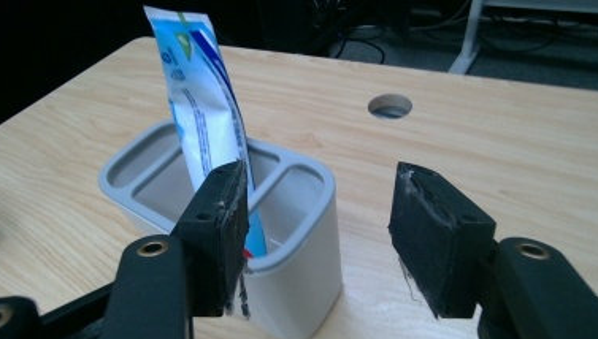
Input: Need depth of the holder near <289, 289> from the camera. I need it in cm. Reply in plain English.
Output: Looking through the camera, the holder near <289, 289> is about 17.5 cm away.
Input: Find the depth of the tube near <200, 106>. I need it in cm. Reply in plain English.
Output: The tube near <200, 106> is at a depth of 20.0 cm.
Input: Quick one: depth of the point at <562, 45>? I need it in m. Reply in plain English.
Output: The camera sees the point at <562, 45> at a depth of 1.515 m.
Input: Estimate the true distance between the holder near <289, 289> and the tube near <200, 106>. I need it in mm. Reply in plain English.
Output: The holder near <289, 289> and the tube near <200, 106> are 114 mm apart.
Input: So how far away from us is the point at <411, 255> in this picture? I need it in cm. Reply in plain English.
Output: Looking through the camera, the point at <411, 255> is about 9.0 cm away.
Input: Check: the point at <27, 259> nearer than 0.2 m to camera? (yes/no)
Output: no
